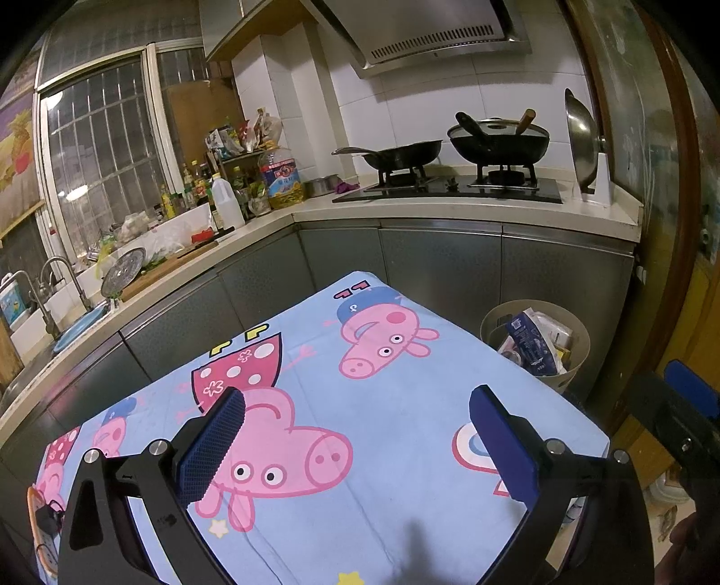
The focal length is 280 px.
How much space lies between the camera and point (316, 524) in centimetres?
22.7

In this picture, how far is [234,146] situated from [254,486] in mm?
1374

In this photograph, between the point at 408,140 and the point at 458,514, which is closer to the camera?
the point at 458,514

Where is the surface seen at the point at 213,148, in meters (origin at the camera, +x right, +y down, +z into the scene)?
(-0.688, -0.779, 1.040)

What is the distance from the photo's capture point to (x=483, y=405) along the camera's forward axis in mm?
98

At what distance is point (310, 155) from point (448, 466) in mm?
1470

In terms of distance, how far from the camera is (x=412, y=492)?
0.794 feet

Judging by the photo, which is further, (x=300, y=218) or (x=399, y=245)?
(x=300, y=218)

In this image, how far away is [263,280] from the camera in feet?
3.20

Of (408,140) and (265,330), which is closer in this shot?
(265,330)

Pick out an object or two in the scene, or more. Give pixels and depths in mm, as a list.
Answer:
- grey cabinets [441,266]: 757 mm

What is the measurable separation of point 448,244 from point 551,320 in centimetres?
35.7

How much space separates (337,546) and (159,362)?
772mm

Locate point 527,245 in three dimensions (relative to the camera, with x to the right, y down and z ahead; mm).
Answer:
(415, -155, 566)

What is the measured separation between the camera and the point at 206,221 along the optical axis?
1156 millimetres

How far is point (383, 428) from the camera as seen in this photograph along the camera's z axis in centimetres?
31.7

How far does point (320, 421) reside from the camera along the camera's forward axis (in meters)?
0.34

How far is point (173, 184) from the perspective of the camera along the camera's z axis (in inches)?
42.97
